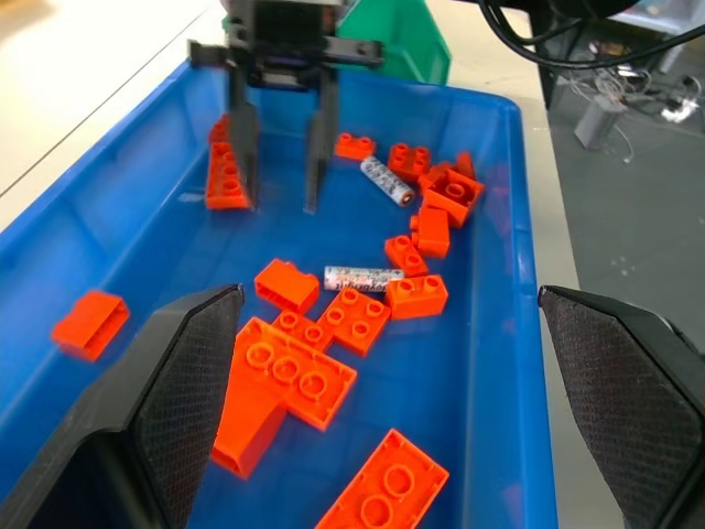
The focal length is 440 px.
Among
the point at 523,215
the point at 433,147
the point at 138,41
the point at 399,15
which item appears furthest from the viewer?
the point at 138,41

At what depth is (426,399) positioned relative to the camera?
0.687 ft

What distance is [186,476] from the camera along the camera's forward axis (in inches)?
2.70

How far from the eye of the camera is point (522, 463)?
13.6cm

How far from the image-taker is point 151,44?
460 mm

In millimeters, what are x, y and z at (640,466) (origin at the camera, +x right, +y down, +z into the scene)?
(44, 31, 66)

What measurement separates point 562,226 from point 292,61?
0.202 meters

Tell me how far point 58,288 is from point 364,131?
0.740 ft

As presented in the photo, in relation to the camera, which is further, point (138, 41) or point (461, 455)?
point (138, 41)

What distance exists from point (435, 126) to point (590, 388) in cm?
27.0

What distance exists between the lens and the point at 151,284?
0.239 meters

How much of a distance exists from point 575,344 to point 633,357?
0.73 inches

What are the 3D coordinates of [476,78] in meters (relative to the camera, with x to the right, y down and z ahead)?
(0.128, -0.195, 0.446)

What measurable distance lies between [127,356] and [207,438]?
0.022m

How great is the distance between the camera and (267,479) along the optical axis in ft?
0.595

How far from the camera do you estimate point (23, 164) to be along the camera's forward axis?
0.305 metres

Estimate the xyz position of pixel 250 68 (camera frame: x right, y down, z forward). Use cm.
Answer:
(-5.5, -10.7, 23.4)

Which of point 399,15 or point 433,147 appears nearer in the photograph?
point 433,147

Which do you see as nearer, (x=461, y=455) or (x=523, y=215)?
(x=461, y=455)

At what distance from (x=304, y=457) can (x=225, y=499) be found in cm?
3.6

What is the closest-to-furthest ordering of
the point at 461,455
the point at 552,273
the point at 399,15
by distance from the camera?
the point at 461,455, the point at 552,273, the point at 399,15

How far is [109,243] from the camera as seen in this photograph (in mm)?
240

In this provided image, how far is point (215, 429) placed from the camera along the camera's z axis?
82 millimetres
